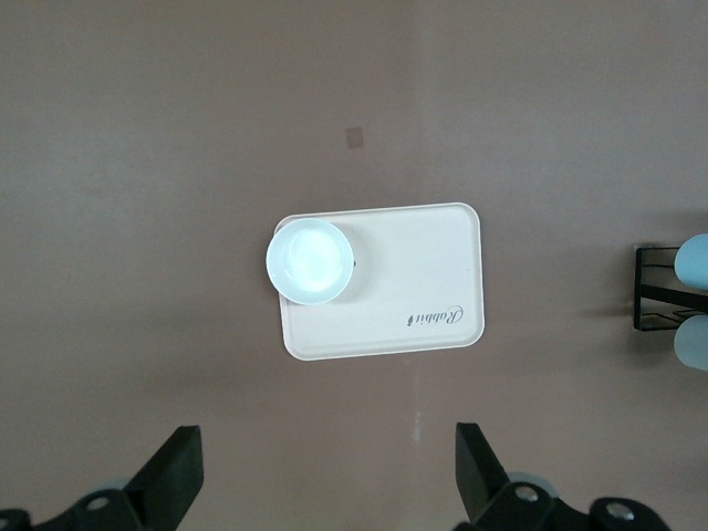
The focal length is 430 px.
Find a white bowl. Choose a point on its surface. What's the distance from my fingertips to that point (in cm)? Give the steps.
Where the fingertips would meet: at (330, 432), depth: about 16.4 cm
White bowl: at (311, 257), depth: about 62.2 cm
Ahead = object depth - fingertip depth = 62.2 - 16.4 = 45.8 cm
Right of the fingertips: about -5.6 cm
Down from the fingertips: about -8.1 cm
Distance = sqrt(ahead^2 + right^2 + down^2) = sqrt(45.8^2 + (-5.6)^2 + (-8.1)^2) = 46.8 cm
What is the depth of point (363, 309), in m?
0.65
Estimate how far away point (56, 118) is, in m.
0.60
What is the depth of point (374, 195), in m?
0.63
